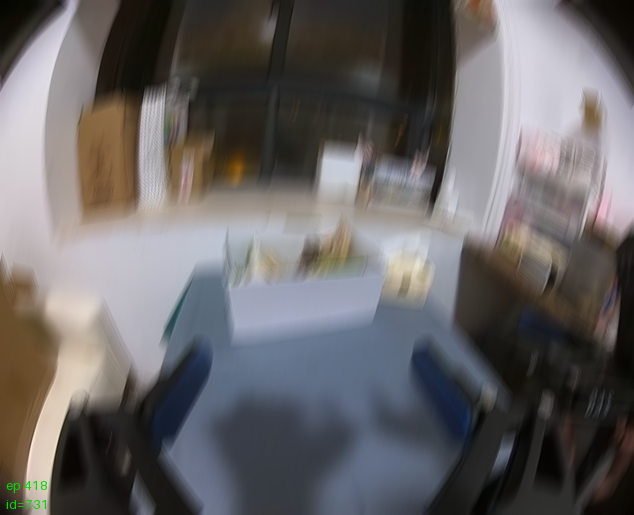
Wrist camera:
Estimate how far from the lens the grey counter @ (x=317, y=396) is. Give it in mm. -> The camera is 319 millimeters from the grey counter @ (x=317, y=396).
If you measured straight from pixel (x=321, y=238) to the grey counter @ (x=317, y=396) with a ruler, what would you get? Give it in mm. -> It comes to 376 millimeters.
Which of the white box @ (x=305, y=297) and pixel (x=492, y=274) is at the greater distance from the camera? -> It would be pixel (x=492, y=274).
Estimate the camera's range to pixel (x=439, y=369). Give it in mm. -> The camera is 86 millimeters from pixel (x=439, y=369).
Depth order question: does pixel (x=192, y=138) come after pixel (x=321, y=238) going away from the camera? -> Yes.
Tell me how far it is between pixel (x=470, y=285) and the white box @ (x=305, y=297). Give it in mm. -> Roughly 783 millimeters in a straight line.
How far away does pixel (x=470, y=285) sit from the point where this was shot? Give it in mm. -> Maybe 839 millimeters.
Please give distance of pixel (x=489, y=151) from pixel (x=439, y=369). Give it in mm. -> Around 921 millimeters.
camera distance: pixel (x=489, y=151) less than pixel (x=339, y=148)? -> Yes.
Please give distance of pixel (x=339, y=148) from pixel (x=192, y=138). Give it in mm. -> approx 686 millimeters
